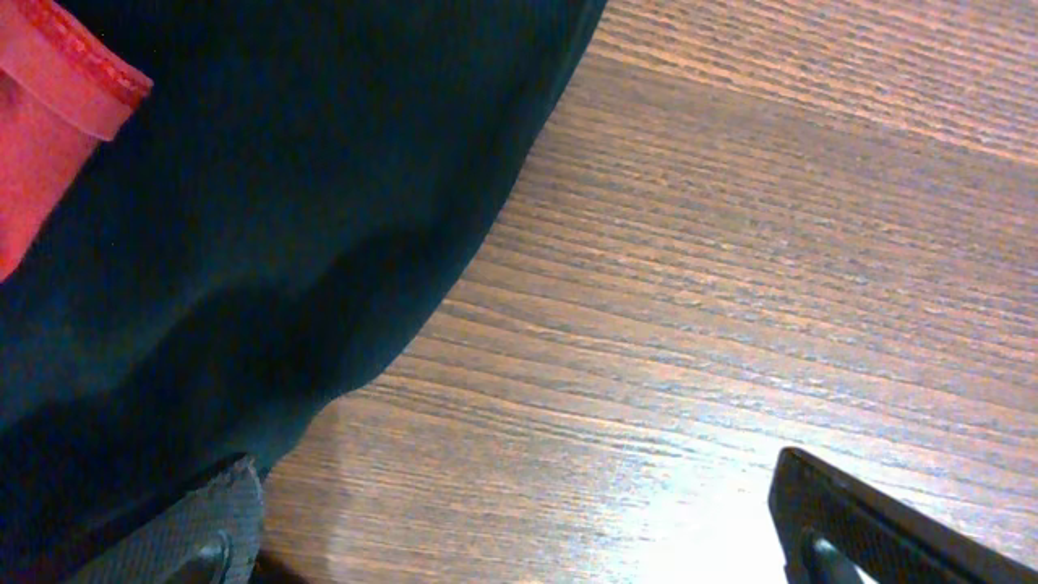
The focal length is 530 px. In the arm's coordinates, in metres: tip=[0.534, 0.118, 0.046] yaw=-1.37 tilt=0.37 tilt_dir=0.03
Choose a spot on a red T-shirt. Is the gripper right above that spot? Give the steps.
Red T-shirt: pixel (73, 91)
Going straight down, the gripper lands at: (504, 398)
Offset right in the image ~ -0.085 m
Offset up in the image ~ 0.071 m
Image right, in the arm's axes = (cos(yaw), sin(yaw)) = (cos(-1.37), sin(-1.37)) = (0.199, -0.980)
Image up, in the arm's axes = (-sin(yaw), cos(yaw)) = (0.980, 0.199)
Move = offset right * image right + offset up * image up = -0.085 * (0.199, -0.980) + 0.071 * (0.980, 0.199) = (0.053, 0.097) m
Target = tip + move = (0.534, 0.118) + (0.053, 0.097) = (0.587, 0.215) m
Distance to move = sqrt(0.053**2 + 0.097**2) = 0.111 m
Lined up (within 0.02 m)? 0.111 >= 0.02, so no
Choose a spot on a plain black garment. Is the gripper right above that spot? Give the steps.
Plain black garment: pixel (253, 249)
Going straight down, the gripper lands at: (504, 398)
Offset right in the image ~ -0.061 m
Offset up in the image ~ 0.041 m
Image right, in the arm's axes = (cos(yaw), sin(yaw)) = (cos(-1.37), sin(-1.37)) = (0.199, -0.980)
Image up, in the arm's axes = (-sin(yaw), cos(yaw)) = (0.980, 0.199)
Move = offset right * image right + offset up * image up = -0.061 * (0.199, -0.980) + 0.041 * (0.980, 0.199) = (0.028, 0.068) m
Target = tip + move = (0.534, 0.118) + (0.028, 0.068) = (0.562, 0.186) m
Distance to move = sqrt(0.028**2 + 0.068**2) = 0.074 m
Lined up (within 0.02 m)? 0.074 >= 0.02, so no
